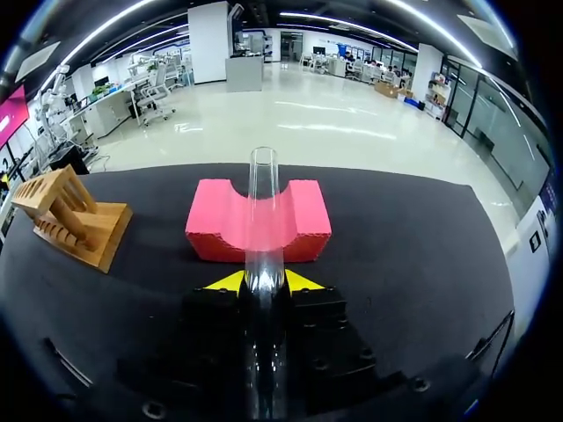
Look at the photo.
<question>Does the tube at (262, 220) fall at a range of less than 0.18 m from the camera? Answer yes or no.</question>
<answer>yes</answer>
<question>please estimate depth for pixel (185, 74)
Use m.</question>
<answer>3.7</answer>
<question>the depth at pixel (269, 139), in m?</question>
<answer>1.8</answer>
